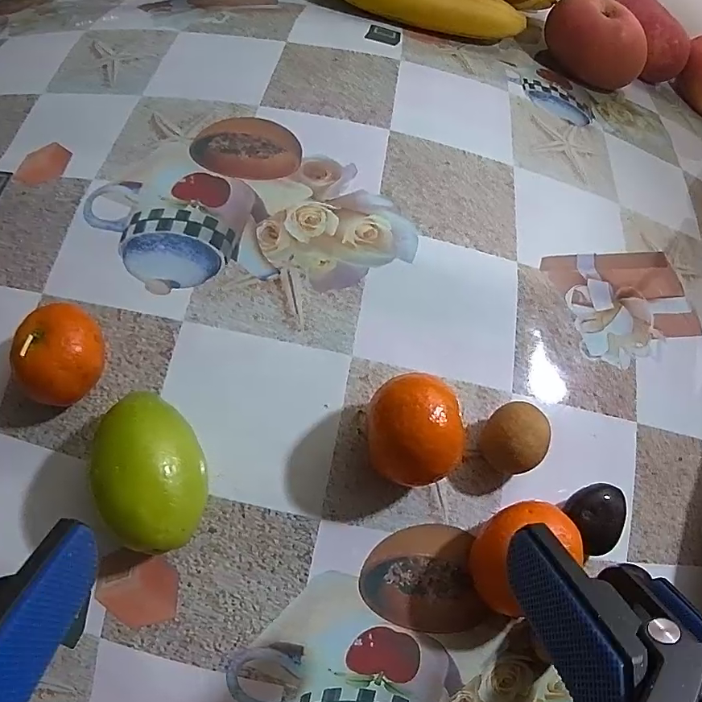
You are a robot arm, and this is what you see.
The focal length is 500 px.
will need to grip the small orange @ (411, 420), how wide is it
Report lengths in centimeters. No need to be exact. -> 3cm or so.
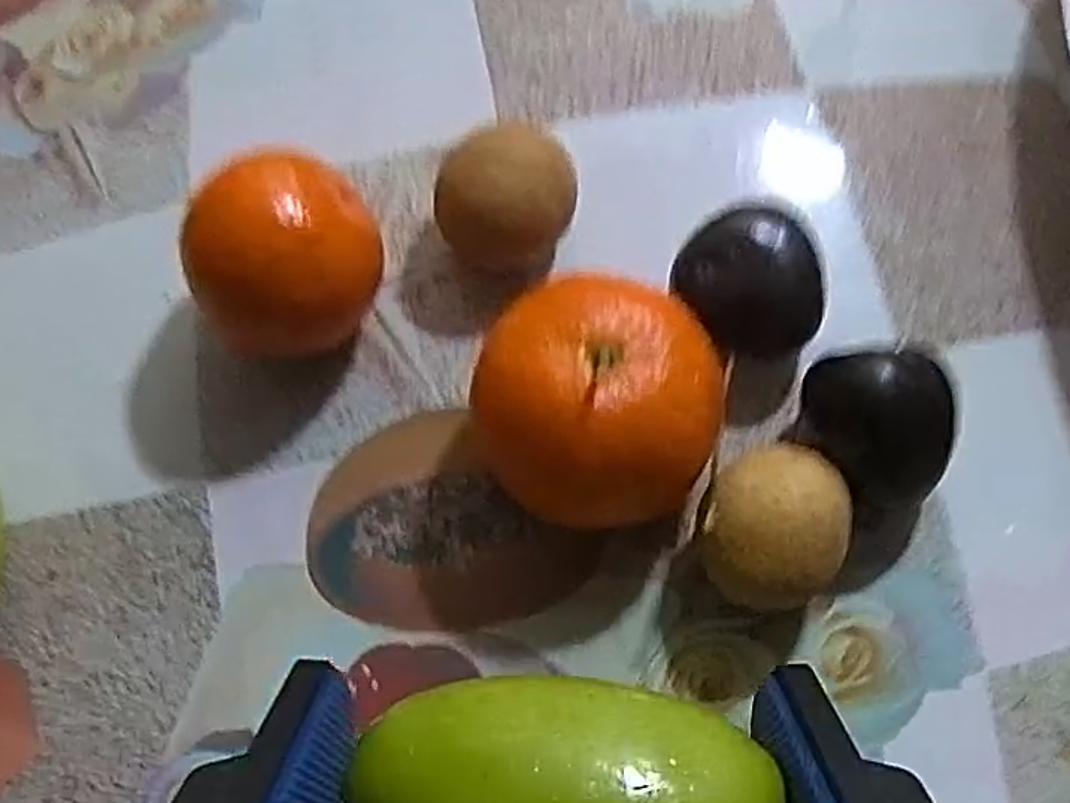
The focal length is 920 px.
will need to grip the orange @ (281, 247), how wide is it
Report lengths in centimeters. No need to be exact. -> 3cm or so.
